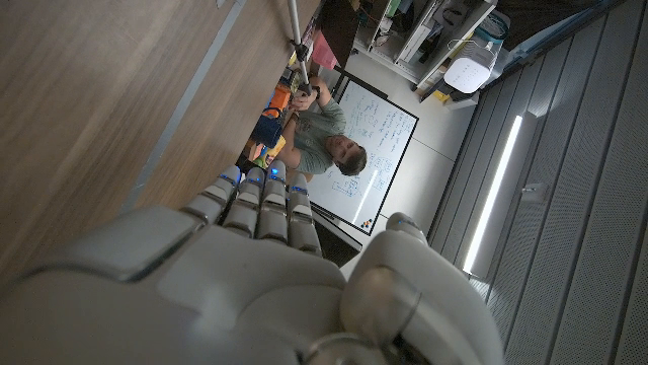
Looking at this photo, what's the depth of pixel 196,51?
About 10.0 inches
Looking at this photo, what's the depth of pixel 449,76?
About 81.4 inches
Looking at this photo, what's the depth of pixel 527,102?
About 79.0 inches
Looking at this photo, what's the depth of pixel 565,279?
About 47.1 inches
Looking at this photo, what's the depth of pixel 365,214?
About 86.0 inches
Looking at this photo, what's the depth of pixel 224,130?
About 15.8 inches
